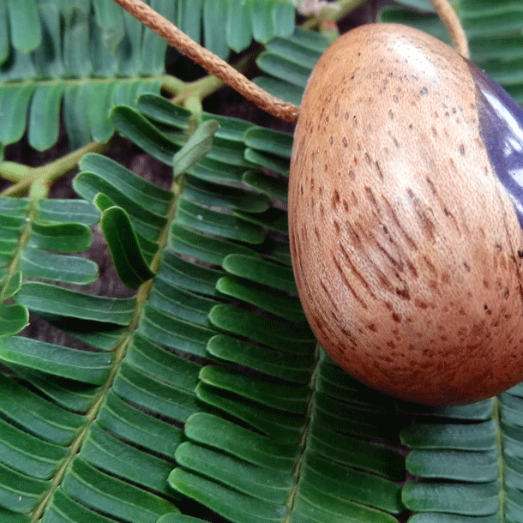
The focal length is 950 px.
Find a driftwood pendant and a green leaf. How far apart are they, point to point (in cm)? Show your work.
Driftwood pendant: pixel (430, 222), depth ≈ 9.7 cm
Green leaf: pixel (124, 247), depth ≈ 10.5 cm
Gap in the image plane ≈ 3.3 cm
Depth gap = 10.5 − 9.7 = 0.8 cm
Total distance = √(gap in the image plane² + depth gap²) = √(3.3² + 0.8²) = 3.4 cm
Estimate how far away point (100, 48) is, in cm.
12.2
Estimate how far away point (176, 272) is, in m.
0.111
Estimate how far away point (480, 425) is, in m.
0.111
